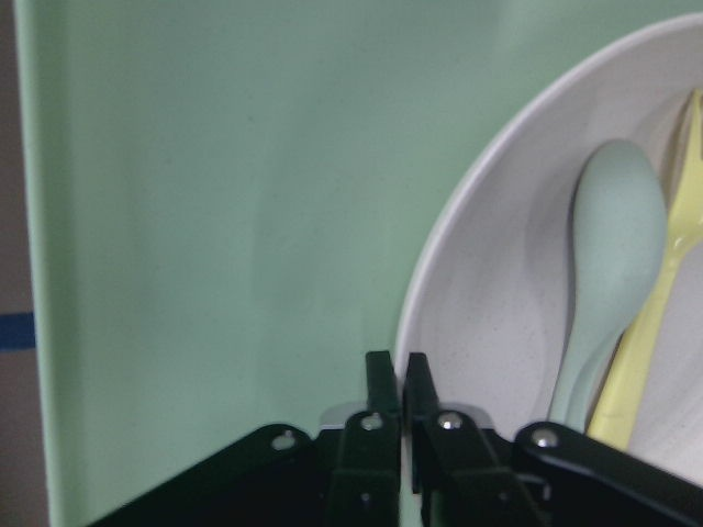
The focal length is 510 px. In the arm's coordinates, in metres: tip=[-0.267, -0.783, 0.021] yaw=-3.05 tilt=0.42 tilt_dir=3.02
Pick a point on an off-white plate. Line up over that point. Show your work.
Off-white plate: pixel (487, 310)
Going straight down, the gripper lands at: (382, 370)
Offset right in the image ≈ 0.036 m
Offset up in the image ≈ 0.017 m
Image right, in the arm's axes = (cos(yaw), sin(yaw)) = (cos(-3.05), sin(-3.05)) = (-0.996, -0.091)
Image up, in the arm's axes = (-sin(yaw), cos(yaw)) = (0.091, -0.996)
Move = offset right · image right + offset up · image up = 0.036 · (-0.996, -0.091) + 0.017 · (0.091, -0.996) = (-0.034, -0.020) m
New position = tip + move = (-0.267, -0.783) + (-0.034, -0.020) = (-0.301, -0.803) m
Distance to move = √((-0.034)² + (-0.020)²) = 0.039 m
Already lined up (within 0.02 m)? 0.039 ≥ 0.02, so no
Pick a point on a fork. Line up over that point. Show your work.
Fork: pixel (613, 417)
Going straight down, the gripper lands at: (382, 370)
Offset right in the image ≈ 0.091 m
Offset up in the image ≈ -0.034 m
Image right, in the arm's axes = (cos(yaw), sin(yaw)) = (cos(-3.05), sin(-3.05)) = (-0.996, -0.091)
Image up, in the arm's axes = (-sin(yaw), cos(yaw)) = (0.091, -0.996)
Move = offset right · image right + offset up · image up = 0.091 · (-0.996, -0.091) + (-0.034) · (0.091, -0.996) = (-0.094, 0.026) m
New position = tip + move = (-0.267, -0.783) + (-0.094, 0.026) = (-0.361, -0.757) m
Distance to move = √((-0.094)² + 0.026²) = 0.098 m
Already lined up (within 0.02 m)? 0.098 ≥ 0.02, so no
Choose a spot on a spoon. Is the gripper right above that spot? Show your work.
Spoon: pixel (618, 203)
Going straight down, the gripper lands at: (382, 370)
Offset right in the image ≈ 0.069 m
Offset up in the image ≈ 0.053 m
Image right, in the arm's axes = (cos(yaw), sin(yaw)) = (cos(-3.05), sin(-3.05)) = (-0.996, -0.091)
Image up, in the arm's axes = (-sin(yaw), cos(yaw)) = (0.091, -0.996)
Move = offset right · image right + offset up · image up = 0.069 · (-0.996, -0.091) + 0.053 · (0.091, -0.996) = (-0.064, -0.059) m
New position = tip + move = (-0.267, -0.783) + (-0.064, -0.059) = (-0.331, -0.842) m
Distance to move = √((-0.064)² + (-0.059)²) = 0.087 m
Lined up (within 0.02 m)? 0.087 ≥ 0.02, so no
